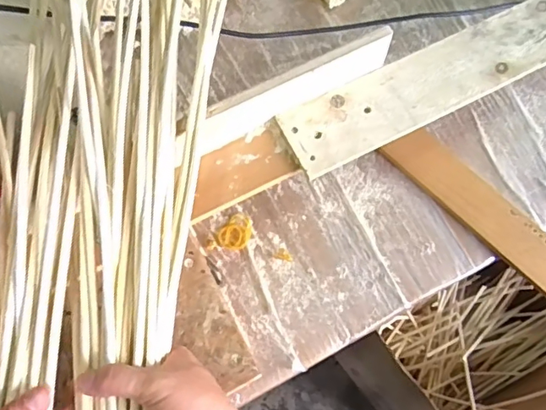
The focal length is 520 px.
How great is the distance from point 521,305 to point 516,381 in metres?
0.16

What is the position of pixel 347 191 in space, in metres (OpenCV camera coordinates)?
(0.095, -0.017, 0.658)

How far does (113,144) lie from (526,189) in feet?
1.66

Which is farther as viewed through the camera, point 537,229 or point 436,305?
point 436,305

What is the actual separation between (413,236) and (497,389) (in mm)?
617

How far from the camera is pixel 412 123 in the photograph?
1.753 feet

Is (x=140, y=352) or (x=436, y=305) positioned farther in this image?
(x=436, y=305)

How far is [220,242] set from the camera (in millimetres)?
637

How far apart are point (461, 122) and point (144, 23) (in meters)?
0.43

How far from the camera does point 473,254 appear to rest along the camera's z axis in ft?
2.07

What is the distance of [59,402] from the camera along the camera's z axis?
0.40 metres

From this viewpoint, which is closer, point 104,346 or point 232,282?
point 104,346

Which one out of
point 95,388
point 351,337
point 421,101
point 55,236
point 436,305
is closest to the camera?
point 95,388

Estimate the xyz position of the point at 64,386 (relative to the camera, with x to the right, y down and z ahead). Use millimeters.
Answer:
(-160, 140, 402)

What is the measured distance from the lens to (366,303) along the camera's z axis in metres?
0.62

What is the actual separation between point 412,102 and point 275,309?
28.2 cm

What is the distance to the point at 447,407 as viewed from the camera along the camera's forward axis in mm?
1104

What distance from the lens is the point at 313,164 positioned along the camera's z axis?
52.0cm

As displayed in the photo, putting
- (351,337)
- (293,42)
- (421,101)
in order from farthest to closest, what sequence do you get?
(293,42), (351,337), (421,101)

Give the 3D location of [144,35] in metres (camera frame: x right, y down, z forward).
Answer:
(-0.109, -0.143, 0.446)

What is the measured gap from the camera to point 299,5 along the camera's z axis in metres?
0.75

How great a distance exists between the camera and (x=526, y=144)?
66.8 centimetres

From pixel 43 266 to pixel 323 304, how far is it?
32.3 cm
